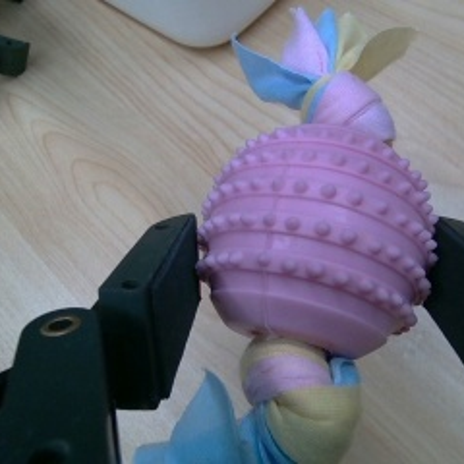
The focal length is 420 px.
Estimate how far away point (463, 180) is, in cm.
20.8
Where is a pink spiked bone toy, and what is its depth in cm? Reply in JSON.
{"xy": [316, 231], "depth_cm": 7.7}
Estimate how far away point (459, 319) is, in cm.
8.7
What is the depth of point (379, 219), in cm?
8.0
